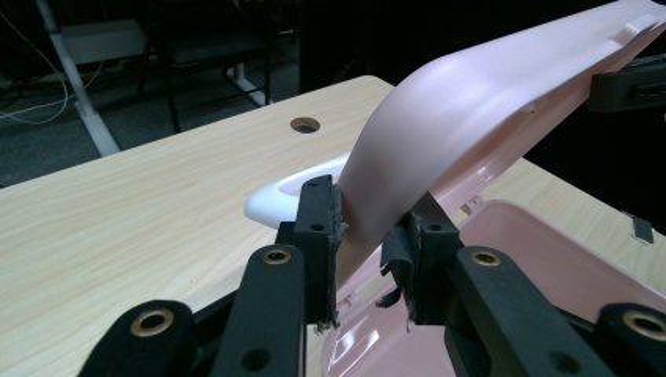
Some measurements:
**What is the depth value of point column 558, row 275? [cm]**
28.4 cm, roughly.

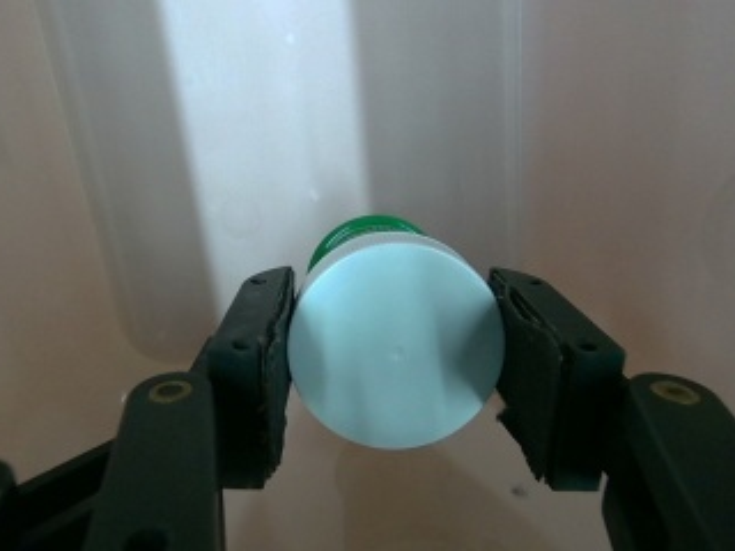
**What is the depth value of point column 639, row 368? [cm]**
20.4 cm, roughly.

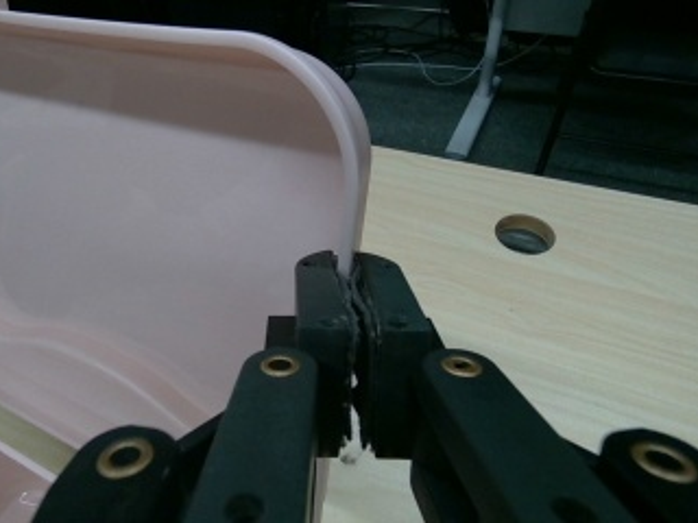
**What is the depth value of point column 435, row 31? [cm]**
210.3 cm, roughly.

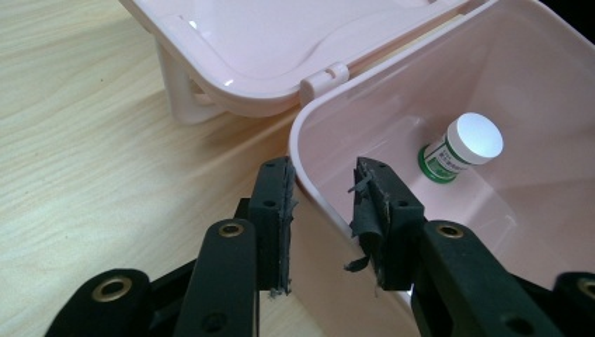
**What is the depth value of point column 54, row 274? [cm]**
17.6 cm, roughly.

